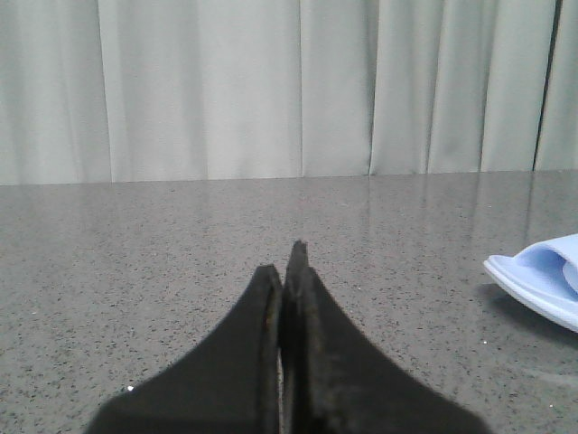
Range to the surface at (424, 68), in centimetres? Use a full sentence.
Looking through the camera, the surface at (424, 68) is about 72.3cm away.
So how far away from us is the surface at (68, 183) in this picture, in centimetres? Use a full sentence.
The z-distance from the camera to the surface at (68, 183) is 73.5cm.
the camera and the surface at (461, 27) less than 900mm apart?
yes
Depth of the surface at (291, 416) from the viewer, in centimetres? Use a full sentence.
The z-distance from the camera to the surface at (291, 416) is 8.7cm.
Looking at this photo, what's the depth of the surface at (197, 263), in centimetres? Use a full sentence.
Looking through the camera, the surface at (197, 263) is about 42.7cm away.
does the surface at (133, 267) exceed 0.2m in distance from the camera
yes
